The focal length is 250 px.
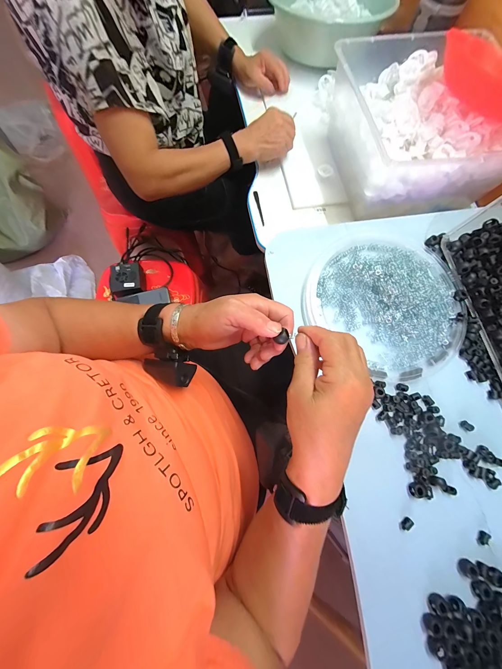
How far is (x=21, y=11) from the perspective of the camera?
14.68 inches

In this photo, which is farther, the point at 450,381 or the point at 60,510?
the point at 450,381

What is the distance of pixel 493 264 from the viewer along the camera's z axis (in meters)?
0.369

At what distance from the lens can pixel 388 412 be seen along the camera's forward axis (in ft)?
1.130

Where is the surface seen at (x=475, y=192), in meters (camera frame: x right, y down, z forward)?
(0.431, -0.272, 0.482)

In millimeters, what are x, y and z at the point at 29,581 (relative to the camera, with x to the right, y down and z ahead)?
(-114, 127, 129)

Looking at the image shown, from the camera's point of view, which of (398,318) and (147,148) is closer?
(398,318)

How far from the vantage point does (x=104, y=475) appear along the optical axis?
0.179 metres

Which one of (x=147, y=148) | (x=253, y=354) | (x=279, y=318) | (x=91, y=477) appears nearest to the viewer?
(x=91, y=477)

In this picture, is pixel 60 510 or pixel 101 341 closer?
pixel 60 510

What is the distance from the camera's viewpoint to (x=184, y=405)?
309 mm

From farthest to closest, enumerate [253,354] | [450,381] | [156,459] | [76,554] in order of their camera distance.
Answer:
[450,381]
[253,354]
[156,459]
[76,554]

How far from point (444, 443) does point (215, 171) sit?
0.600 meters

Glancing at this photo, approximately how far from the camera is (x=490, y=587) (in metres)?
0.287

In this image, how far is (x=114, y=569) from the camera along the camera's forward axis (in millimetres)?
154

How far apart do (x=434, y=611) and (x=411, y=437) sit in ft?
0.599

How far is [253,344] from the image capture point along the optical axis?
31.6 centimetres

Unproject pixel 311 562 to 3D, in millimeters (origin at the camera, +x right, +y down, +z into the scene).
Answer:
(58, 218, 240)

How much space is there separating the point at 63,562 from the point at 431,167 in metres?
0.613

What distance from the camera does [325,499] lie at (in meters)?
0.216

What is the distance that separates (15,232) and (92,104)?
1040 millimetres

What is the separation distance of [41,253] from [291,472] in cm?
159.2

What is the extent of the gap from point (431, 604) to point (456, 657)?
40 mm
